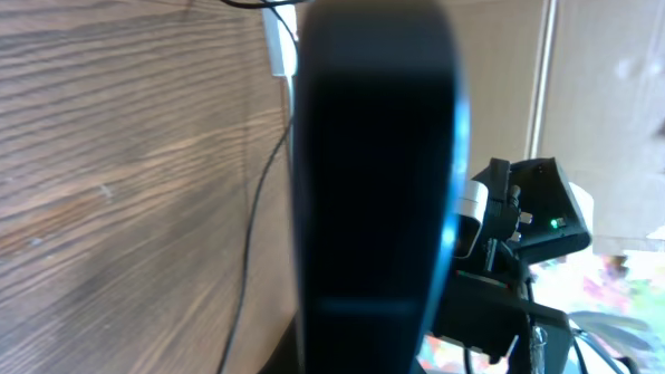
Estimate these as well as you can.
Prompt: Does the gap between the lens and the surface at (625,37) exceed 2 metres? Write 1 for yes and 0 for no.
Response: 0

Prompt: How far is the surface at (636,348) from where the picture was taken? I need it in m. Leave out the unit.
Response: 0.944

Prompt: Work out how far the surface at (29,155) is from the camera's viewpoint. I need it in m. Leave out the unit.
Response: 0.223

Prompt: What's the range from the camera to the surface at (143,104)? I need it in m. Leave out the unit.
Response: 0.304

